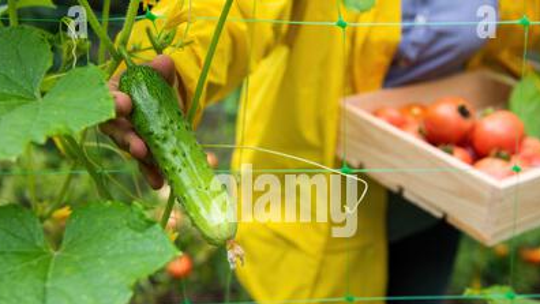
| larger camera distance the red tomato at 449,120 or the point at 113,295 | the red tomato at 449,120 |
| camera depth of the point at 322,247 | 6.0 feet |
| the point at 483,202 range from camera | 5.2 feet |
| line length the red tomato at 449,120 to the point at 322,247 | 0.8 feet |
| the point at 426,285 distance from viewpoint | 6.5 feet |
